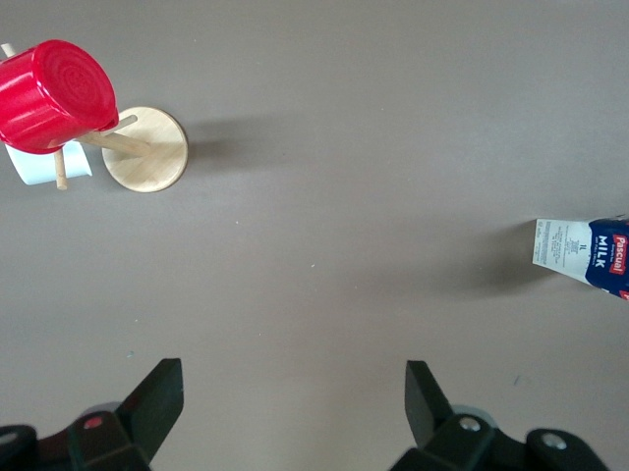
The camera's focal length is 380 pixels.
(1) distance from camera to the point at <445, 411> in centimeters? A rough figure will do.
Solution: 12
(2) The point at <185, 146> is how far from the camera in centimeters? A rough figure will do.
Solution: 56
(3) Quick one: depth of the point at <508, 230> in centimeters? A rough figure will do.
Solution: 59
